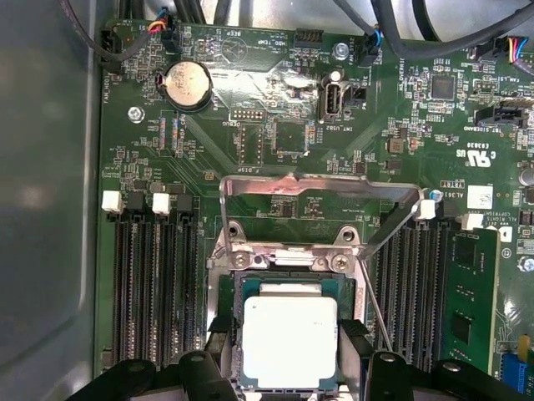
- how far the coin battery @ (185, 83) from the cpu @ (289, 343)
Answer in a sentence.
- From the coin battery to the cpu it is 126 mm.
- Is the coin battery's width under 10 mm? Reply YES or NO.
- NO
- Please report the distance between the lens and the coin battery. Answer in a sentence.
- Judging by eye, the coin battery is 149 mm from the camera.
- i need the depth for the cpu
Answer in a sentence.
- Relative to the camera, the cpu sits at a depth of 147 mm.
